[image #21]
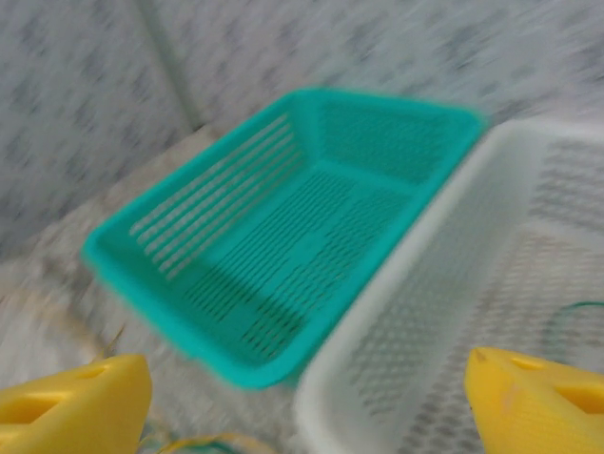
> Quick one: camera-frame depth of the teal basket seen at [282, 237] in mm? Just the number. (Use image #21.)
451
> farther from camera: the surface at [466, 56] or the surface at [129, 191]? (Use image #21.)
surface at [129, 191]
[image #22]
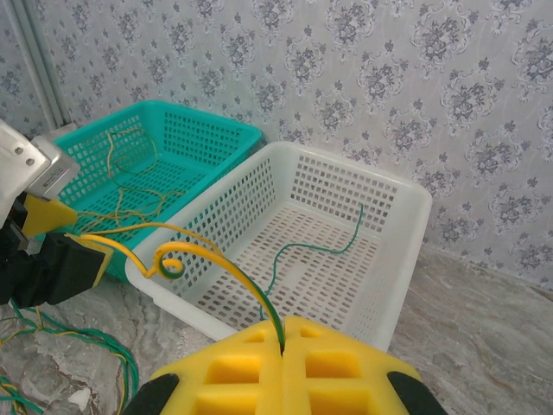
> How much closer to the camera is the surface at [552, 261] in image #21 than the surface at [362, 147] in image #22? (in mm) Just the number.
182
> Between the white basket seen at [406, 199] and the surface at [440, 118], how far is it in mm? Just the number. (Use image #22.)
120
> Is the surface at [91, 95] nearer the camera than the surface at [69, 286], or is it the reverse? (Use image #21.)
surface at [69, 286]
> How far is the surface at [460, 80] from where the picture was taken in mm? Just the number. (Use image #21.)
378
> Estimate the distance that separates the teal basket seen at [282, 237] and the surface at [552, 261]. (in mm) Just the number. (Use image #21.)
280
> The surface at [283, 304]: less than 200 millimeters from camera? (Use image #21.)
no
